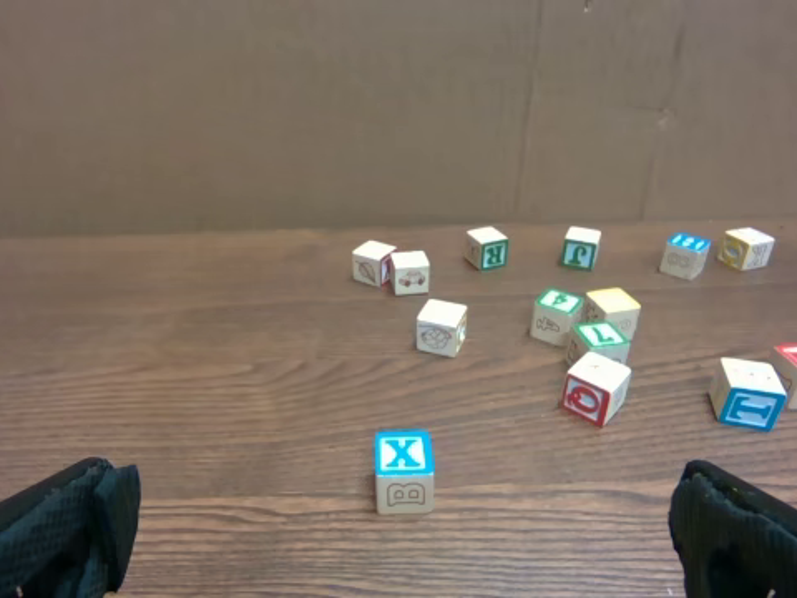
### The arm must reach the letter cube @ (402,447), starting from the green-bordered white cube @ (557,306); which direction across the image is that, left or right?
left

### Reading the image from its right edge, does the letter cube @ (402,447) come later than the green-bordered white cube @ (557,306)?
yes

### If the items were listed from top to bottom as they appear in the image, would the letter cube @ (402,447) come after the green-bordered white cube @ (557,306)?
yes

